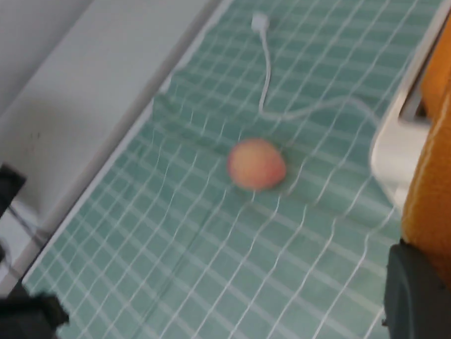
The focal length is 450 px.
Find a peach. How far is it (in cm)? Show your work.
Pixel: (256, 165)
Opposite edges: (230, 177), (279, 153)
Apparent span = sqrt((279 - 230)**2 + (177 - 153)**2) = 55 px
Real span ~ 7.5 cm
Distance from the camera = focal length * real span / apparent span = 450 * 7.5 / 55 = 61.4 cm
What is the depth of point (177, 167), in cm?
78.0
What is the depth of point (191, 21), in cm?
107.8
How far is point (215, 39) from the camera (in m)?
0.95
